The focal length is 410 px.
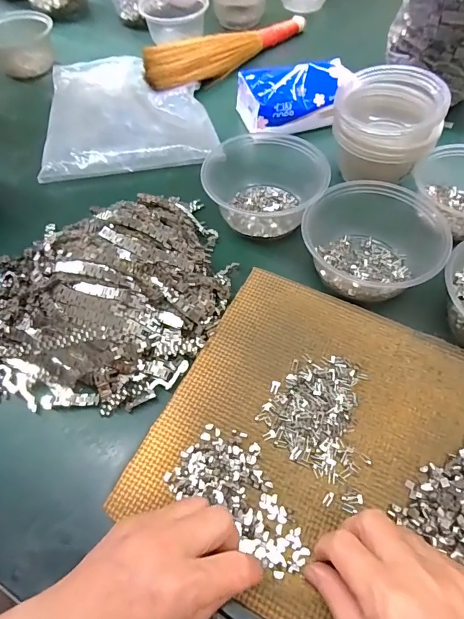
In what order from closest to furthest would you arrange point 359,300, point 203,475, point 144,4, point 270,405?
1. point 203,475
2. point 270,405
3. point 359,300
4. point 144,4

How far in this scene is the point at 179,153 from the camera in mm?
529

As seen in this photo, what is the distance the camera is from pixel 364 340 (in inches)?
15.02

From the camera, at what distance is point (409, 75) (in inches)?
17.42

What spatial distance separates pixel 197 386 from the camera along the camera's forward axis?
0.360 meters

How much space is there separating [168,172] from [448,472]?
45.6 centimetres

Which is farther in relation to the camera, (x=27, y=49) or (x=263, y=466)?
(x=27, y=49)

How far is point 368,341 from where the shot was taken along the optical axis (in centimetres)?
38.2

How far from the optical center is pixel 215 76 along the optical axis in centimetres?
62.3

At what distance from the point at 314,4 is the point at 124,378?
2.668 ft

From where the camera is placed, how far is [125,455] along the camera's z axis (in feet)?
1.114

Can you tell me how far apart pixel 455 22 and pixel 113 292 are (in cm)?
50.3

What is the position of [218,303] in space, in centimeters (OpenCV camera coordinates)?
(-1.3, -0.6, 40.4)

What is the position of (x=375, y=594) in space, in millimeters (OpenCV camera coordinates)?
(76, 151, 215)

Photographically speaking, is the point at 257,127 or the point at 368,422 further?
the point at 257,127

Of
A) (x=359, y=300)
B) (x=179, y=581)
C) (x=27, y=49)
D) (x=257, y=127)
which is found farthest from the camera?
(x=27, y=49)

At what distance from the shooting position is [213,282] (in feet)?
1.305

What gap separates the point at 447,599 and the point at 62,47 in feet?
3.087

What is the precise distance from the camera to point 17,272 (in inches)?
16.73

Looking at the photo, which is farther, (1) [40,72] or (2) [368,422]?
(1) [40,72]

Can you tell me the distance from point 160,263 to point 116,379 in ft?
0.365

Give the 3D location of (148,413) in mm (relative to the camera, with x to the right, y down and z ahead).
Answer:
(-74, 92, 358)

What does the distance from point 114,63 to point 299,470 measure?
64.4 cm
